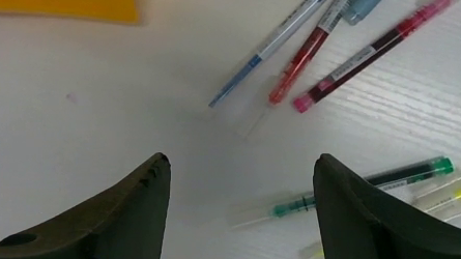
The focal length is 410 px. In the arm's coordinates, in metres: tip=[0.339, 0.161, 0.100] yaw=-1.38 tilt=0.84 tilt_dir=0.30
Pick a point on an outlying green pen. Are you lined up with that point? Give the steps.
Outlying green pen: at (413, 172)
Going straight down, the gripper lands at: (262, 135)
Offset right in the image ≈ 0.091 m
Offset up in the image ≈ -0.023 m
Image right, in the arm's axes = (cos(yaw), sin(yaw)) = (cos(-1.38), sin(-1.38)) = (0.190, -0.982)
Image up, in the arm's axes = (-sin(yaw), cos(yaw)) = (0.982, 0.190)
Move = offset right * image right + offset up * image up = 0.091 * (0.190, -0.982) + (-0.023) * (0.982, 0.190) = (-0.005, -0.094) m
Target = tip + move = (0.339, 0.161) + (-0.005, -0.094) = (0.334, 0.067) m
Length of the move = sqrt((-0.005)^2 + (-0.094)^2) = 0.094 m
Lined up (within 0.02 m)? 0.094 >= 0.02, so no
